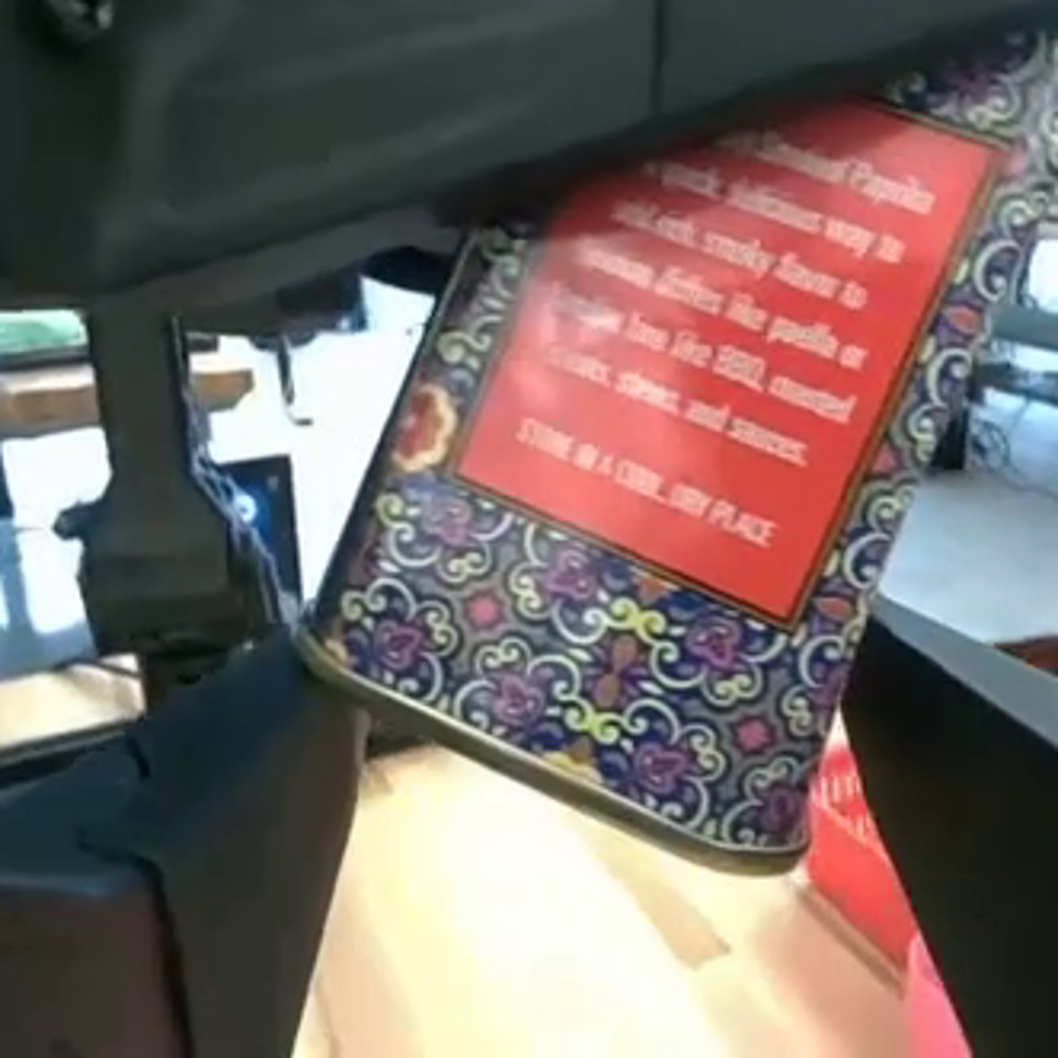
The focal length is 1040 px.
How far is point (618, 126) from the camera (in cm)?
6.9
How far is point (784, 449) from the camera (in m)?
0.077
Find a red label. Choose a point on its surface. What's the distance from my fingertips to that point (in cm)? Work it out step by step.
Where the fingertips would meet: at (629, 657), depth ≈ 10.9 cm
Red label: at (736, 273), depth ≈ 7.5 cm
Ahead = object depth − fingertip depth = 7.5 − 10.9 = -3.4 cm
Right of the fingertips ≈ 0.4 cm
Down from the fingertips ≈ -3.3 cm
Total distance = √(ahead² + right² + down²) = √((-3.4)² + 0.4² + (-3.3)²) = 4.8 cm
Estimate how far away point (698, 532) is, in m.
0.078
